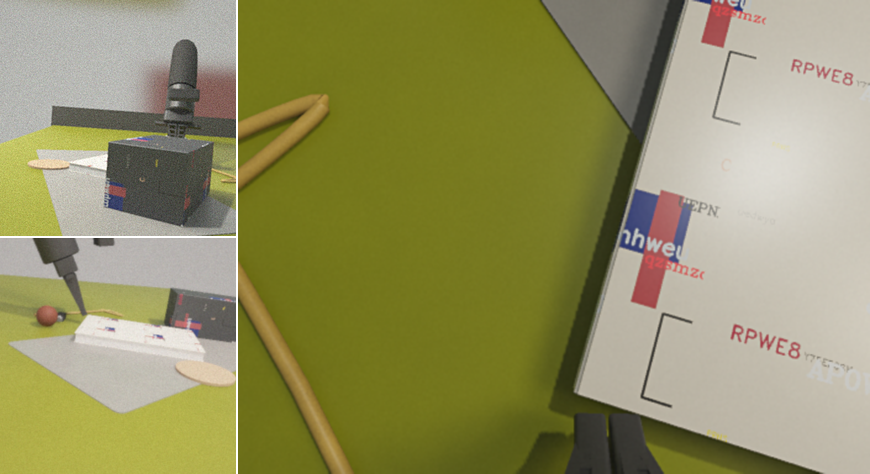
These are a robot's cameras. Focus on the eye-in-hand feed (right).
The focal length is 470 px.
### i need the depth for the spot at (666,458)
A: 6.6cm
B: 69.2cm
C: 14.4cm
D: 31.6cm
C

### how far away is the spot at (425,40) from the camera in this shot
A: 35.0cm
B: 69.5cm
C: 17.6cm
C

### Estimate the distance from the camera to the spot at (478,379).
A: 15.0cm
B: 4.8cm
C: 8.5cm
A

### How far does the camera sit from the spot at (777,1)?
A: 27.8cm
B: 15.6cm
B

